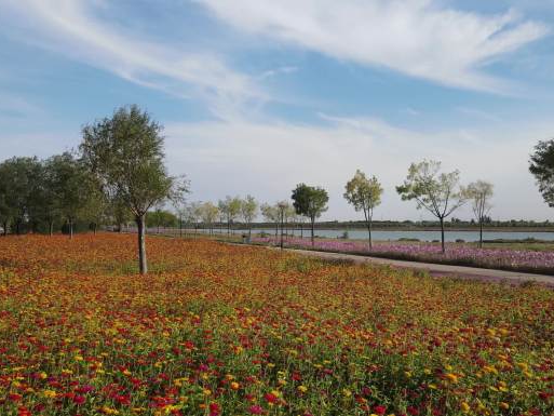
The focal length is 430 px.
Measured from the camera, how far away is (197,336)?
7049mm

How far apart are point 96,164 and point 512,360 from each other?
1825 cm

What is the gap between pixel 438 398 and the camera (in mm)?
4891

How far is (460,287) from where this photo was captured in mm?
14509

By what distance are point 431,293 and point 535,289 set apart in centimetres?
369

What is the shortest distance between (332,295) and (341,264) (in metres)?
11.4

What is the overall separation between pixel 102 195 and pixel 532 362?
18358 mm

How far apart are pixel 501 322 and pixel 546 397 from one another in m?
4.61

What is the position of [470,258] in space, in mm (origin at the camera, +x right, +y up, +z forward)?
(11586, -3046, 25018)

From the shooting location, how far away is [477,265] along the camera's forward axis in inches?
946

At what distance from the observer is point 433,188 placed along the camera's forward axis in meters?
33.3

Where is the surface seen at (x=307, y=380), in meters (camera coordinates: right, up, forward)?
(0.40, -2.26, 5.61)

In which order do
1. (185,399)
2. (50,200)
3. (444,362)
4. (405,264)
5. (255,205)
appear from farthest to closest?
(255,205)
(50,200)
(405,264)
(444,362)
(185,399)

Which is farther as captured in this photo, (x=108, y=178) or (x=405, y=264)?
(x=405, y=264)

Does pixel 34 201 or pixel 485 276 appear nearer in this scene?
pixel 485 276

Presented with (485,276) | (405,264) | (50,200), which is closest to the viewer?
(485,276)

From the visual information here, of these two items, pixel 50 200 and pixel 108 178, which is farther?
pixel 50 200

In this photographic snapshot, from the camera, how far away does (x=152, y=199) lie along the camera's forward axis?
2033 centimetres

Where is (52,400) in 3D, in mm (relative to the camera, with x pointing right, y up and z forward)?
(-2305, -1985, 4646)

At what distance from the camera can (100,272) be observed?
60.0 ft

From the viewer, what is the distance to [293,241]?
165 feet

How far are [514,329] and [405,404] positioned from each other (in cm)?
513

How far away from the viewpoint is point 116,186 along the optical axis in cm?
2006
